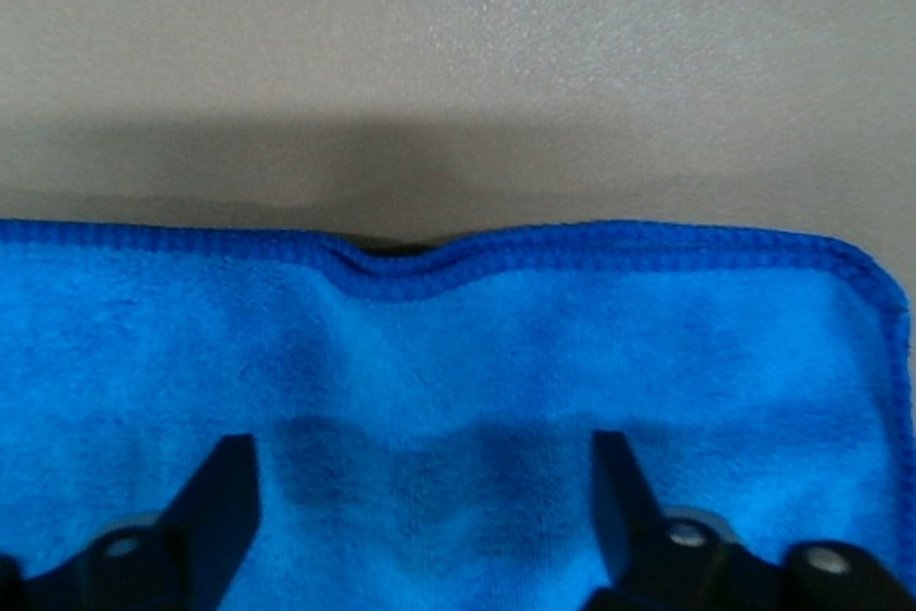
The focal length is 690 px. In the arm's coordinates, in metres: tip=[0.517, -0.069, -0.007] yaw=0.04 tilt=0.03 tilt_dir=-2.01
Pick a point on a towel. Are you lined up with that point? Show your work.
Towel: pixel (423, 398)
Where the gripper would land: (424, 456)
Gap right in the picture ≈ 0.001 m
Gap up in the picture ≈ 0.019 m
Picture right, in the arm's axes = (cos(yaw), sin(yaw)) = (cos(0.04), sin(0.04)) = (0.999, 0.040)
Picture up, in the arm's axes = (-sin(yaw), cos(yaw)) = (-0.040, 0.999)
Move = gap right × picture right + gap up × picture up = 0.001 × (0.999, 0.040) + 0.019 × (-0.040, 0.999) = (0.000, 0.019) m
Target = tip + move = (0.517, -0.069) + (0.000, 0.019) = (0.517, -0.050) m
Distance to move = √(0.000² + 0.019²) = 0.019 m
Lined up (within 0.02 m)? 0.019 < 0.02, so yes
